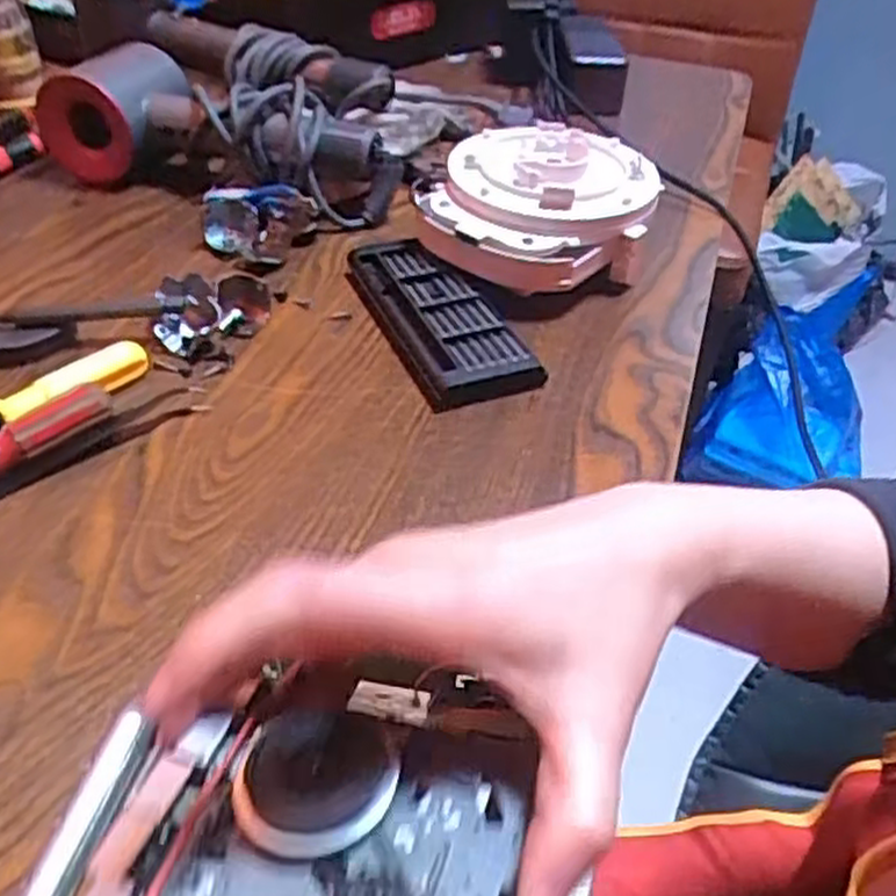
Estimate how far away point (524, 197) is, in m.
0.55
